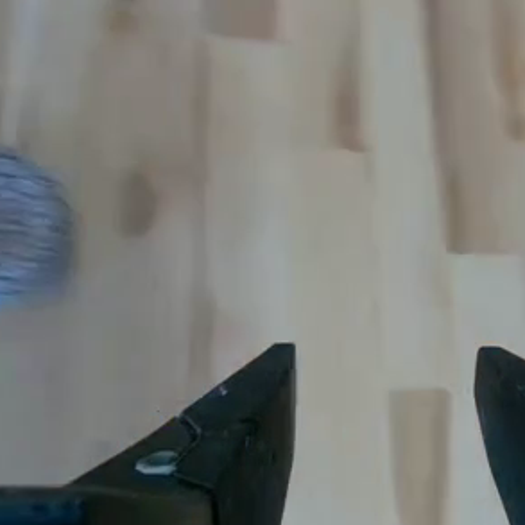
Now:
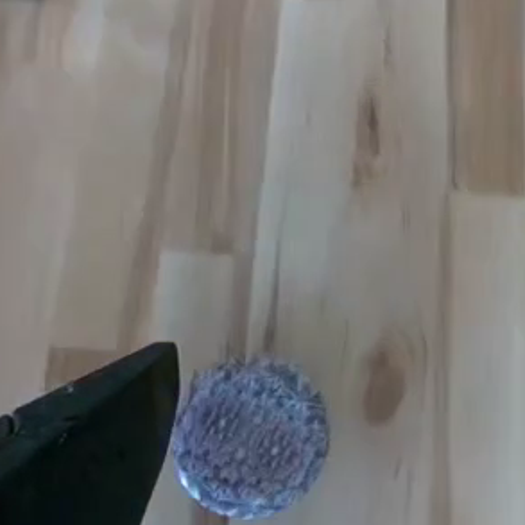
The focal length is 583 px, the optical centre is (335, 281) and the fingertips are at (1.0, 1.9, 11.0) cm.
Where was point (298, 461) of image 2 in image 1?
[30, 235]
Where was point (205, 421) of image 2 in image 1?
out of view
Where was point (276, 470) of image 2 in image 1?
[6, 243]
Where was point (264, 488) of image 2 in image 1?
out of view
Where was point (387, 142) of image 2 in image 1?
out of view
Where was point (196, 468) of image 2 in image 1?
out of view
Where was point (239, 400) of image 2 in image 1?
out of view
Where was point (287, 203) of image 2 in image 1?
[42, 42]
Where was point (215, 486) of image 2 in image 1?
out of view
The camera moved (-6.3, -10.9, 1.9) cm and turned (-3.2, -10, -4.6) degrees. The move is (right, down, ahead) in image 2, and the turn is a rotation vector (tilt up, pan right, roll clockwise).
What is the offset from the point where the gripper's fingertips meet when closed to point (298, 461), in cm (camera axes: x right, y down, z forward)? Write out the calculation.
In image 1: (30, 235)
Lens distortion: small
Corrected for the turn = (30, 235) rotated by (3.2, 10, 4.6) degrees = (154, 187)
Shift in y = 187 − 461 = -274 px
Pixels from centre = 187 − 281 = -94 px
Depth = (focal length × move down − pixels from centre × move ahead) / shift = (583 × (-10.9) − (-94) × 1.9) / (-274) = (-6354.7 − (-178.6)) / (-274) = -6176.1 / (-274) = 22.5 cm
Right of the camera = (x − centre x) × depth / focal length = (298 − 335) × 22.5 / 583 = -1.4 cm
Down from the camera = (y − centre y) × depth / focal length = (461 − 281) × 22.5 / 583 = 6.9 cm
Offset = (right, down, depth) − fingertips = (-1.4, 6.9, 22.5) − (1.0, 1.9, 11.0) = (-2.4, 5.0, 11.5) cm
Between the fingers? no
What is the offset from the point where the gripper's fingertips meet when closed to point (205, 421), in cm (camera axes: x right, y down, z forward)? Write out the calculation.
In image 1: out of view, so can't triangulate
Estimated depth ≈ 22.2 cm
Right of the camera = (x − centre x) × depth / focal length = (205 − 335) × 22.2 / 583 = -5.0 cm
Down from the camera = (y − centre y) × depth / focal length = (421 − 281) × 22.2 / 583 = 5.3 cm
Offset = (right, down, depth) − fingertips = (-5.0, 5.3, 22.2) − (1.0, 1.9, 11.0) = (-6.0, 3.4, 11.2) cm
Between the fingers? no
